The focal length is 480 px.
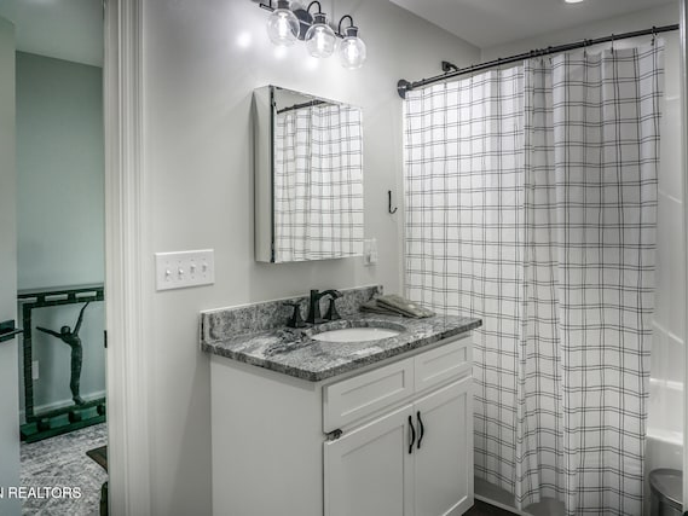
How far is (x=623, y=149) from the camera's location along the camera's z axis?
74.7 inches

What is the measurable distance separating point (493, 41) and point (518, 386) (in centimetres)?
214

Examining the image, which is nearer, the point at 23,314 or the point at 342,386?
the point at 342,386

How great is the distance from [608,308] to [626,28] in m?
1.69

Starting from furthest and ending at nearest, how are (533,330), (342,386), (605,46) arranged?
(605,46) → (533,330) → (342,386)

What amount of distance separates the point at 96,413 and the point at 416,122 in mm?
2754

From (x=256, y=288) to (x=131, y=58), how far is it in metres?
0.91

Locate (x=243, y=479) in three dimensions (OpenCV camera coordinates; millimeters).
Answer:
(-340, 751, 1646)

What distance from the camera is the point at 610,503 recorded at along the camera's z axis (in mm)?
2002

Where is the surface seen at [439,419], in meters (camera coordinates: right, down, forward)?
(0.39, 0.65, 1.93)

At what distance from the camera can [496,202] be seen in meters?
2.23

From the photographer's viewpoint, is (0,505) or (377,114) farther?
(377,114)

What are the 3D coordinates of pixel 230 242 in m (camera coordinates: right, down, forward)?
(-0.43, -0.06, 1.84)

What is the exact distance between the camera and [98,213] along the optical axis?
3.49m

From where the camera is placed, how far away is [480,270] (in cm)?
230

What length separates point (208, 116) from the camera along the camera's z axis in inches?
69.1

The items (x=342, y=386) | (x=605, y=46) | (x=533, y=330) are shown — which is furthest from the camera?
(x=605, y=46)

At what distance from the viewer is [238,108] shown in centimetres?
185

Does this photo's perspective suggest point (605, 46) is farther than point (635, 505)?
Yes

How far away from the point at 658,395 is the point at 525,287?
75 centimetres

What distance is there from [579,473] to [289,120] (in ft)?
6.25

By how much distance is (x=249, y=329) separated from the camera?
6.18 feet

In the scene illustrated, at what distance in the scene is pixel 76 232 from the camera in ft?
11.1
